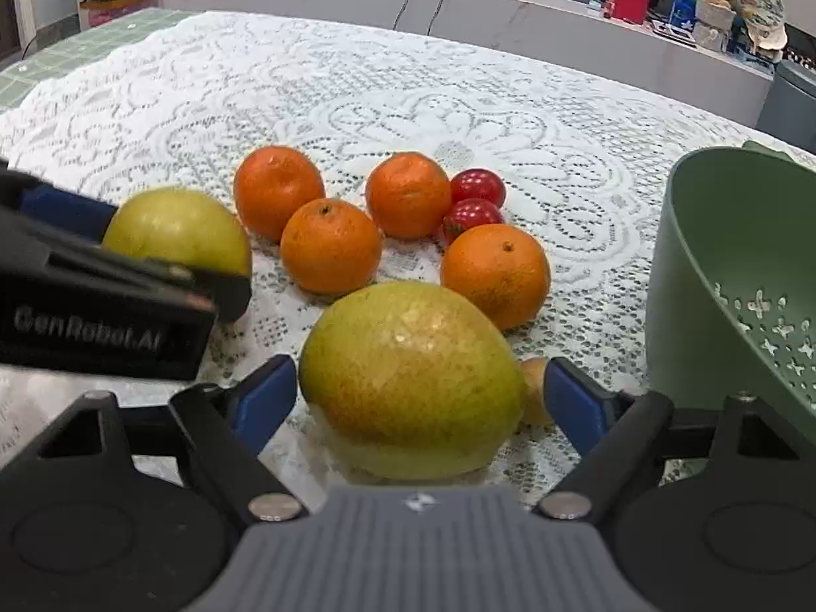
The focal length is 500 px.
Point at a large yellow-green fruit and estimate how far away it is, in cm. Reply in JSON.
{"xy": [412, 381], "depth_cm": 12.3}
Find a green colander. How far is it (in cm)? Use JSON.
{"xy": [787, 295], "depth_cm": 22.8}
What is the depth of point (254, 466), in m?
0.065
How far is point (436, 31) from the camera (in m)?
1.527
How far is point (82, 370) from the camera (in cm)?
7.8
